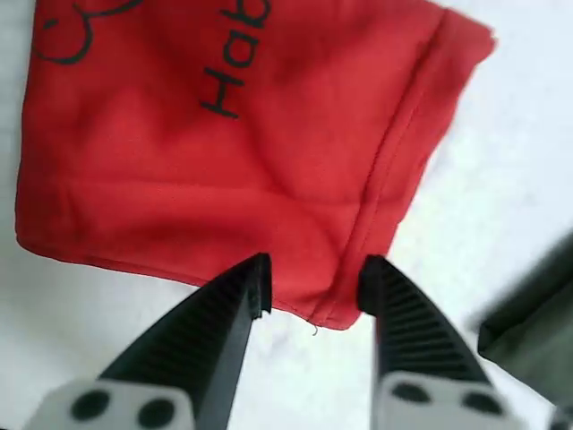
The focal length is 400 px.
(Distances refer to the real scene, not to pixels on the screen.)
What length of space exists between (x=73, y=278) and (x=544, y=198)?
25.3 cm

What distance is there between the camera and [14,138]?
0.195m

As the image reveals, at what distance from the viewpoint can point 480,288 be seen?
0.225m

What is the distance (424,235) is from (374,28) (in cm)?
10.6

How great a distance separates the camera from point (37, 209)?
196mm

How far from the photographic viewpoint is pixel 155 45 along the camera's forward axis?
0.562 ft

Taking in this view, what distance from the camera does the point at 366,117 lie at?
0.588 ft

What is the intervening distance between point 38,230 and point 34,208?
0.038 feet

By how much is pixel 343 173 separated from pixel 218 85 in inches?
2.65

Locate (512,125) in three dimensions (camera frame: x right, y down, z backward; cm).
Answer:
(10.4, -4.3, -19.4)

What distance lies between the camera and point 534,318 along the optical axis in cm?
21.7

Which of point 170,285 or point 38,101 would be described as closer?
point 38,101

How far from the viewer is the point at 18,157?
19.8 centimetres

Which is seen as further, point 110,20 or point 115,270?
point 115,270

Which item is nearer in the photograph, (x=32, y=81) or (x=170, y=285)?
(x=32, y=81)

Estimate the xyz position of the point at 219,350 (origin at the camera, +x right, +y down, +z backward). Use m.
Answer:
(-0.017, 0.031, -0.092)

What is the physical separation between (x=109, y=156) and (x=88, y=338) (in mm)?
118

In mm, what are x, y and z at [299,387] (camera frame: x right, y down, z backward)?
(3, 106, -250)

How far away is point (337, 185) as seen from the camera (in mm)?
188

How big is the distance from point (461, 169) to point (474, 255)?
0.162 feet

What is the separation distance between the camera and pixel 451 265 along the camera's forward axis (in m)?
0.220
